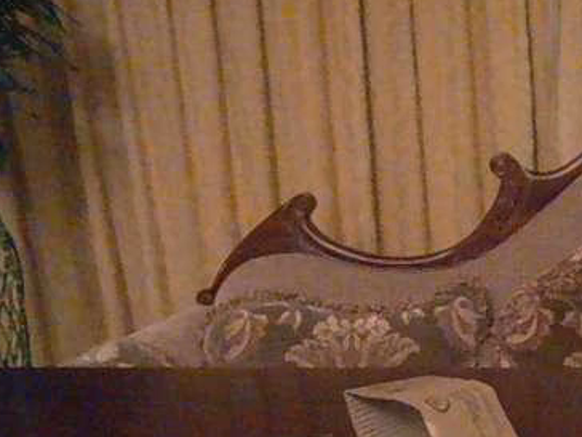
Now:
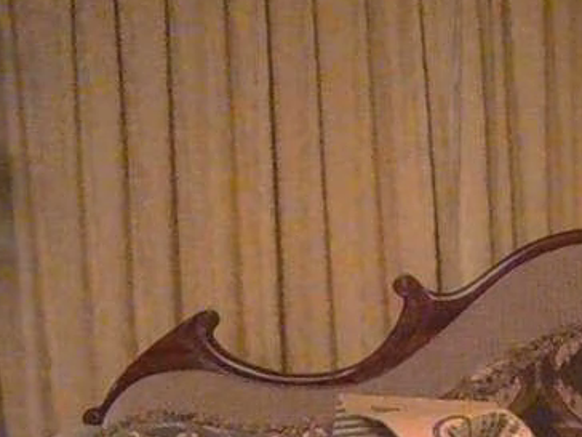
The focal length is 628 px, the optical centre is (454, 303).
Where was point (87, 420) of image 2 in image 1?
[199, 300]
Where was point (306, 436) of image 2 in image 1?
[404, 315]
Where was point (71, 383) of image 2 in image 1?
[183, 269]
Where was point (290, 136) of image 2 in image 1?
[379, 11]
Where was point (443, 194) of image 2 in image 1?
[541, 68]
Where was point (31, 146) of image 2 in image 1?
[129, 35]
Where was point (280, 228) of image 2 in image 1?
[372, 110]
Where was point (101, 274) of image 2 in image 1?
[203, 163]
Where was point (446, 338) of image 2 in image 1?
[545, 219]
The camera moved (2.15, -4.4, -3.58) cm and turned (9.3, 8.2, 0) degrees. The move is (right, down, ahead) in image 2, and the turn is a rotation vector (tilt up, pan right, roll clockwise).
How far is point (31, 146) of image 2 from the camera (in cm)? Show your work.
Same point in image 1: (129, 35)
Lens distortion: too large to triangulate
Depth ≈ 218.5 cm
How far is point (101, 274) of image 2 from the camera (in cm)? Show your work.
Same point in image 1: (203, 163)
Lens distortion: small
With the camera's turn undone = (203, 163) rotated by (-9.3, -8.2, 0) degrees = (99, 261)
Shift in y = 261 - 274 = -13 px
Pixels from centre = 261 - 303 = -42 px
Depth = (focal length · move down - pixels from centre · move ahead) / shift = (628 · (-4.4) - (-42) · (-3.58)) / (-13) = (-2763.2 - 150.36) / (-13) = -2913.56 / (-13) = 224.1 cm
